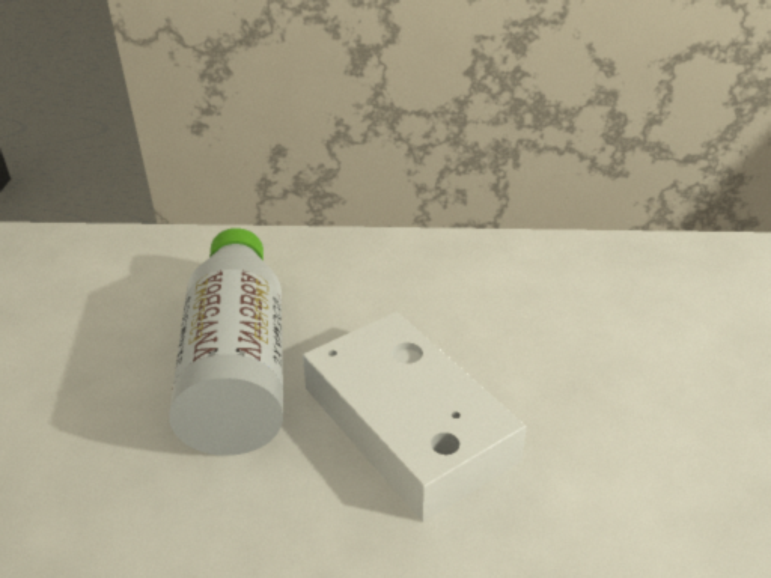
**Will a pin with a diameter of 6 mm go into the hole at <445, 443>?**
yes

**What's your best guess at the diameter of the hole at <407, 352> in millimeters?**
15

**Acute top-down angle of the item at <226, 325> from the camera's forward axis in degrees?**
6

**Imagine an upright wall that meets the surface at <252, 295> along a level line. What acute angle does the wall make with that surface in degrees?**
60

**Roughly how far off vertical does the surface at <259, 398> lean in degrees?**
0

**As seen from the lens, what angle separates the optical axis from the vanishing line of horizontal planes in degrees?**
38

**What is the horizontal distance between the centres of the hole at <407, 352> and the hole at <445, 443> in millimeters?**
59

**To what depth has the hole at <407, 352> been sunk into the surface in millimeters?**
5

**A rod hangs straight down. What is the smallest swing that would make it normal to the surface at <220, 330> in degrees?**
2

